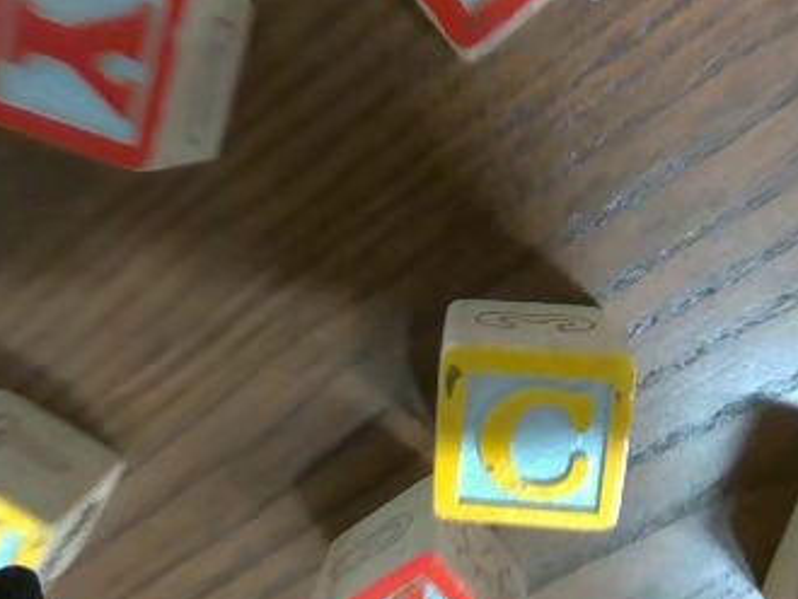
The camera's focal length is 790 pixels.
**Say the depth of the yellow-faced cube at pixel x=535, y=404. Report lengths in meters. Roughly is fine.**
About 0.12 meters.

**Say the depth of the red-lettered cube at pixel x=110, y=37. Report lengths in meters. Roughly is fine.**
About 0.11 meters.

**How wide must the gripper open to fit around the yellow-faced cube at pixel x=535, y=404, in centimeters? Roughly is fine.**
Maybe 3 centimeters.

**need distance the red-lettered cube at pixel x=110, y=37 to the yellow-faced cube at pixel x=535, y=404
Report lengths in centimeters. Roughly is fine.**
Roughly 8 centimeters.

